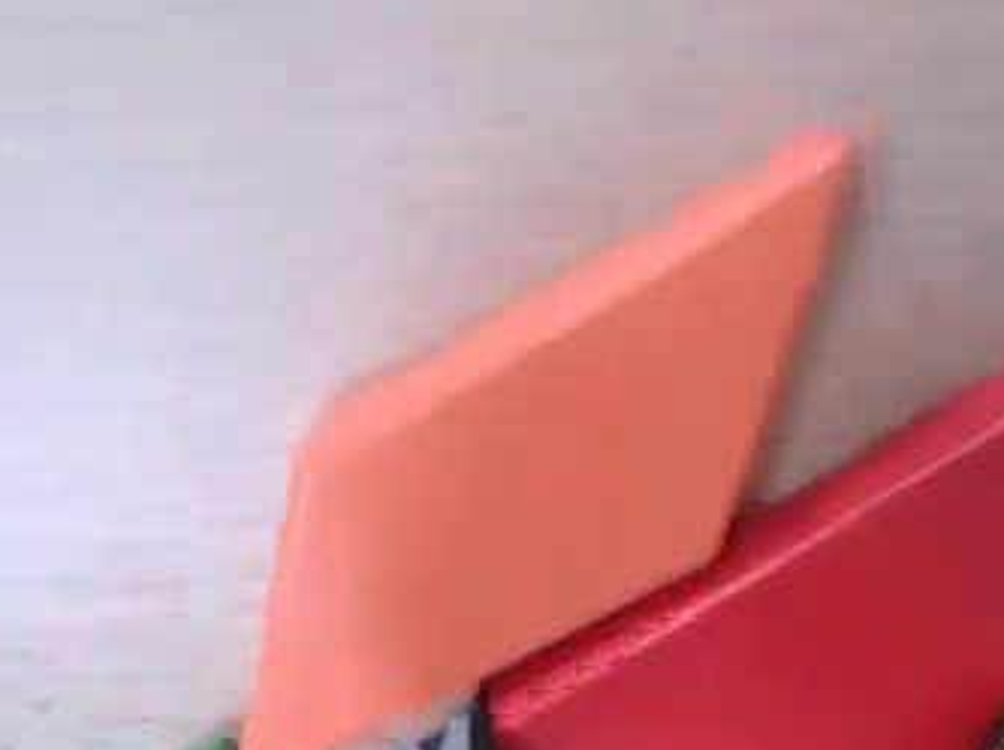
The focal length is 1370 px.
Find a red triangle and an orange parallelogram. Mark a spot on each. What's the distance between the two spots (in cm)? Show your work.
Red triangle: pixel (836, 721), depth ≈ 11.7 cm
Orange parallelogram: pixel (538, 498), depth ≈ 10.7 cm
Gap across the image ≈ 3.1 cm
Depth gap = 11.7 - 10.7 = 1.0 cm
Distance = sqrt(gap across the image^2 + depth gap^2) = sqrt(3.1^2 + 1.0^2) = 3.3 cm
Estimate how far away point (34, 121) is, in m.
0.099
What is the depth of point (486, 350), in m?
0.103
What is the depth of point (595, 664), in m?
0.113
